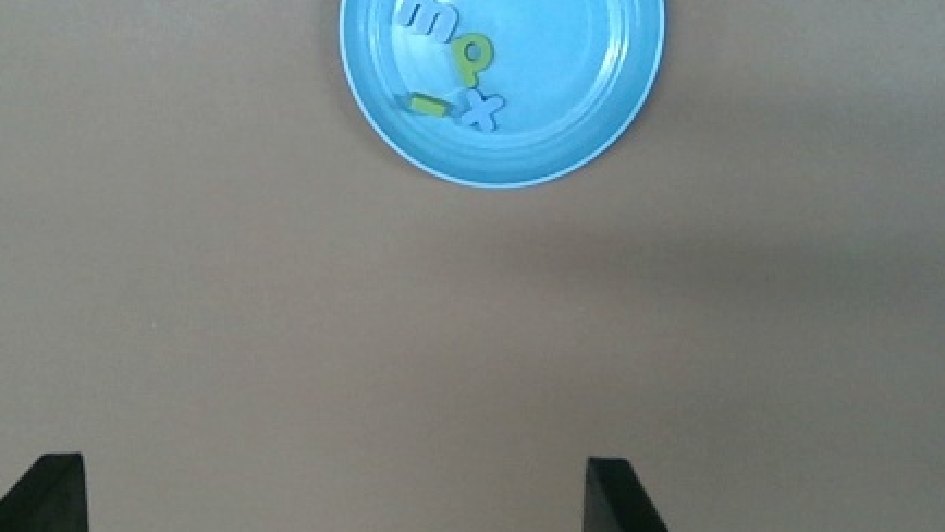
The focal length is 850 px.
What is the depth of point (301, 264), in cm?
58.4
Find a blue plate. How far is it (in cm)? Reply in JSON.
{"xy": [504, 14], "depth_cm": 53.7}
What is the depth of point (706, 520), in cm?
58.9
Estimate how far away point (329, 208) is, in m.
0.575
